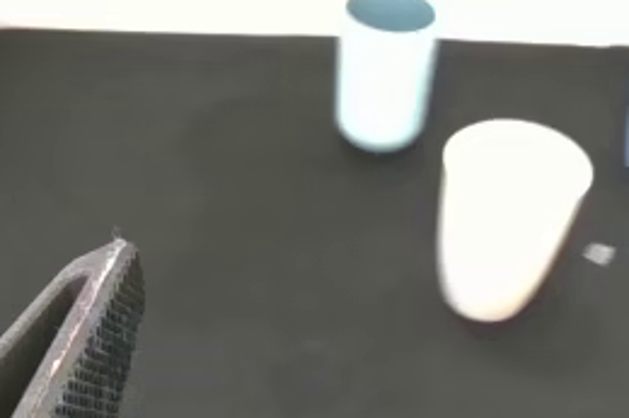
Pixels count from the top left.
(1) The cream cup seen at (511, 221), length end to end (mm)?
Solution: Looks like 116 mm.
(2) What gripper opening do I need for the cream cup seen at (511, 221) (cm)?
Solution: 7.4 cm wide.
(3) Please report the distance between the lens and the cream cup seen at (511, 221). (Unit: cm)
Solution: Maybe 41.1 cm.
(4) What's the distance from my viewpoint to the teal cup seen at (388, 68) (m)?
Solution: Approximately 0.538 m.
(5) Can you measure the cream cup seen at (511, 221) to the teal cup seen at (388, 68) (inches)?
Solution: Around 7.3 in, point to point.
